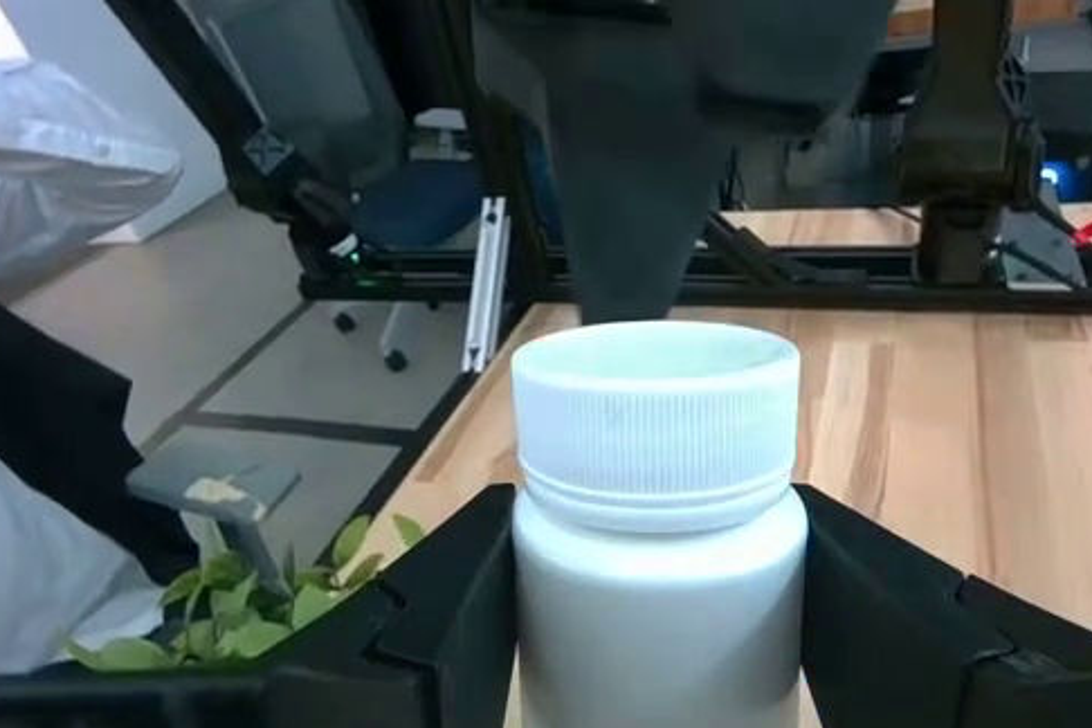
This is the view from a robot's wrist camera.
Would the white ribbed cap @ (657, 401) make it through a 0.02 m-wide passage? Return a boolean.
false
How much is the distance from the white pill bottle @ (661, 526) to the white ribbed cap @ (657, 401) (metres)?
0.014 m
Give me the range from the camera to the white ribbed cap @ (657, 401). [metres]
0.073 m
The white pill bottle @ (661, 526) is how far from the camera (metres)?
0.077 m
